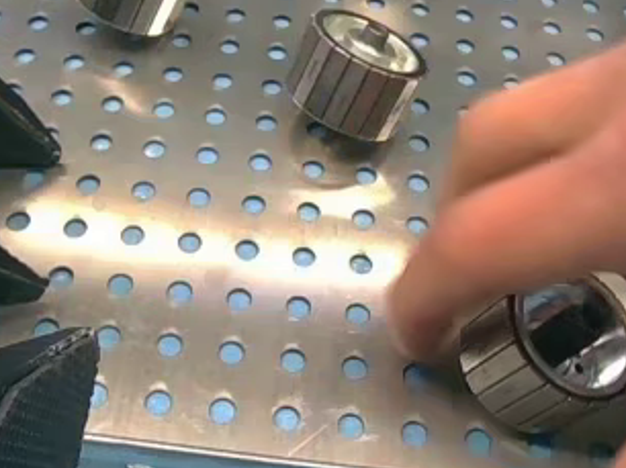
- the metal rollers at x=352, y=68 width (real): 3.4 centimetres
